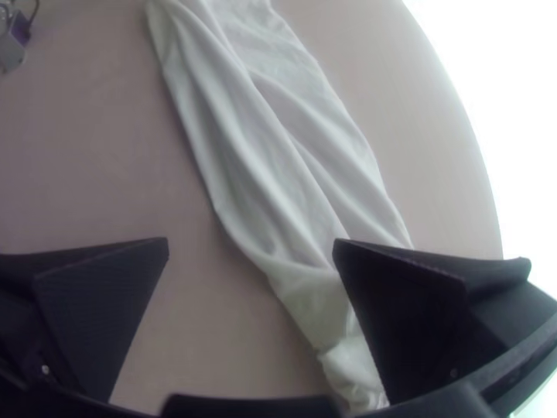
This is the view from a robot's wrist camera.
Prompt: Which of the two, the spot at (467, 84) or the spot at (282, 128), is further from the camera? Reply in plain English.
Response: Probably the spot at (467, 84).

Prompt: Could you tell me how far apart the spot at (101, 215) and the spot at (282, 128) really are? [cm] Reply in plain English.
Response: Somewhere around 20.6 centimetres.

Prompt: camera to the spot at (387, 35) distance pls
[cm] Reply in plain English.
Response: I'd say 31.1 centimetres.

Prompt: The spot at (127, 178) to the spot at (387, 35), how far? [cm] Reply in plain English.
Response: Straight line: 39.9 centimetres.

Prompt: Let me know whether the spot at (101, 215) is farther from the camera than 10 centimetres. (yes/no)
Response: Yes

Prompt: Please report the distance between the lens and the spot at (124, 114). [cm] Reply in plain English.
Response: 24.1 centimetres, roughly.

